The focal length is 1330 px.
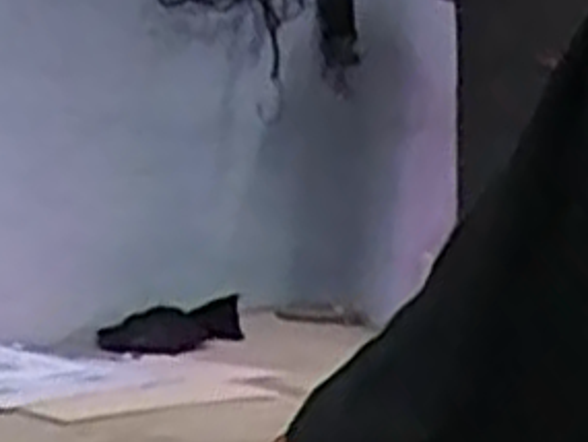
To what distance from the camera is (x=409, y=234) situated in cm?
173.7

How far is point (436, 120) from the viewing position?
1752 mm

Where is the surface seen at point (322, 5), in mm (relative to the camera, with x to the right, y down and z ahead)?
(36, -271, 1670)

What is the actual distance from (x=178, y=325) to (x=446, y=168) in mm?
413

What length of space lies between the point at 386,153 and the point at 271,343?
37.3 cm

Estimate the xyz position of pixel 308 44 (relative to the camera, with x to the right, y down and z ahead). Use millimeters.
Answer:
(18, -220, 1665)

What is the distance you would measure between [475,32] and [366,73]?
0.20m

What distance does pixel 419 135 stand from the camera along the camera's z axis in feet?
5.75

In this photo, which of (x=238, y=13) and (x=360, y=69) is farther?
(x=360, y=69)

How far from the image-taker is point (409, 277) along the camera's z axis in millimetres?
1714

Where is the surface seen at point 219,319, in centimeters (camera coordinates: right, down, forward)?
(-8.8, 11.7, 162.0)

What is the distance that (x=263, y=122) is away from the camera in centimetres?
163.0

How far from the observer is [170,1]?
1511mm

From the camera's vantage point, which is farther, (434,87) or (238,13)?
(434,87)

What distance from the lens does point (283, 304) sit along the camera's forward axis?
1.70 metres

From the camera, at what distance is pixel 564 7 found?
1.55 meters

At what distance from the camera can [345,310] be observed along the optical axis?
1725mm

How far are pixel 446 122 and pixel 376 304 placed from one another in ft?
0.85

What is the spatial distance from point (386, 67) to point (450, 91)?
91 millimetres

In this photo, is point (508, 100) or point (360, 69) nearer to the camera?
point (508, 100)

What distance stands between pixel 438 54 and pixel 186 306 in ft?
1.52
